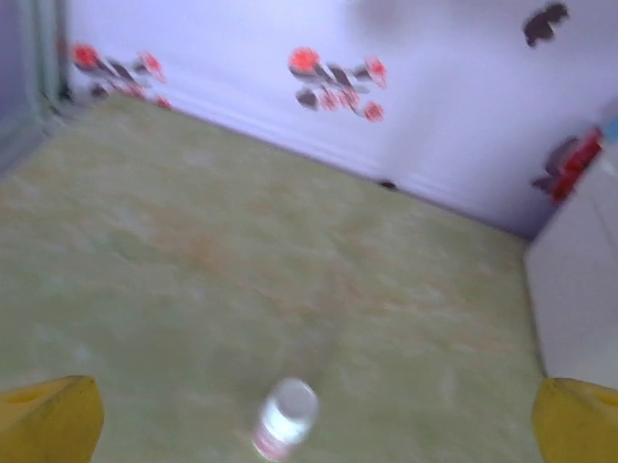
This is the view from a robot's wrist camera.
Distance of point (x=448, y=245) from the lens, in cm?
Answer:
roughly 48.5 cm
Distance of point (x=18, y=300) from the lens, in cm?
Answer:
roughly 28.4 cm
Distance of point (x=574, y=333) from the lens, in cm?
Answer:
roughly 36.0 cm
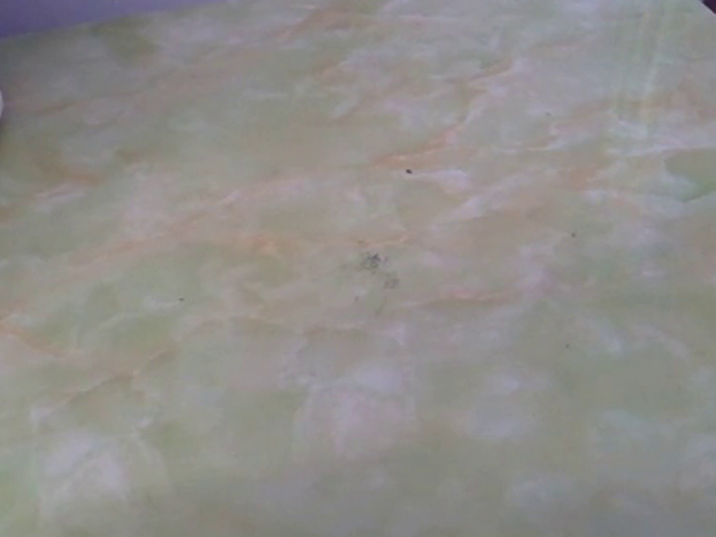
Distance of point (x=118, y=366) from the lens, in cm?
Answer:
roughly 22.0 cm
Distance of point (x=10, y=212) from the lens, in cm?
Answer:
roughly 28.0 cm
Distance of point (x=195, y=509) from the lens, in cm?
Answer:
roughly 18.3 cm
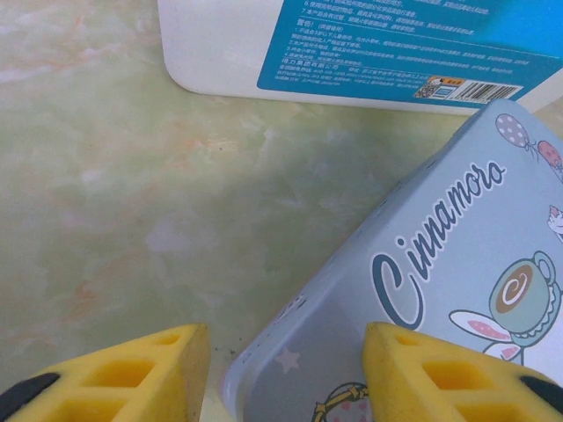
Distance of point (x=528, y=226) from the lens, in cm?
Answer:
roughly 12.6 cm
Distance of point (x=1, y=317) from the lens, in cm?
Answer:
roughly 13.4 cm
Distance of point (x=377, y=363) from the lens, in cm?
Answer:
roughly 8.2 cm
